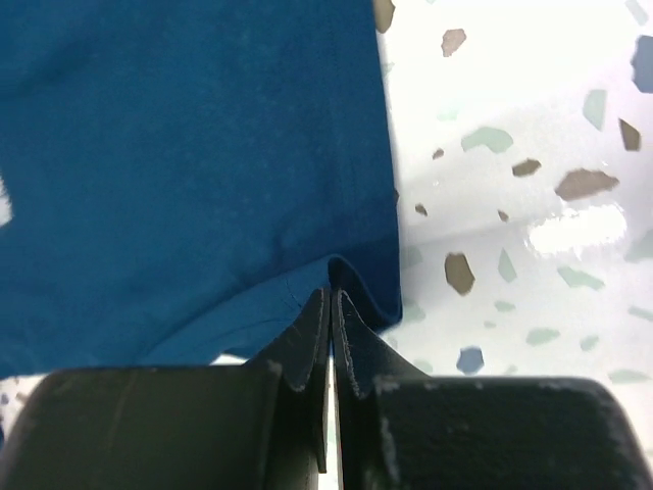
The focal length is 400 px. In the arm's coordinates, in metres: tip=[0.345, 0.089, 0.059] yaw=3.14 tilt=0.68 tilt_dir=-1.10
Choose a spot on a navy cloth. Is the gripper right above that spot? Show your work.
Navy cloth: at (196, 165)
Where the gripper would land: (367, 262)
Offset right in the image ≈ -0.093 m
Offset up in the image ≈ 0.044 m
Image right, in the arm's axes = (cos(yaw), sin(yaw)) = (cos(3.14), sin(3.14)) = (-1.000, 0.002)
Image up, in the arm's axes = (-sin(yaw), cos(yaw)) = (-0.002, -1.000)
Move = offset right · image right + offset up · image up = -0.093 · (-1.000, 0.002) + 0.044 · (-0.002, -1.000) = (0.093, -0.044) m
Target = tip + move = (0.345, 0.089) + (0.093, -0.044) = (0.438, 0.045) m
Length of the move = √(0.093² + (-0.044)²) = 0.103 m
Lined up (within 0.02 m)? 0.103 ≥ 0.02, so no
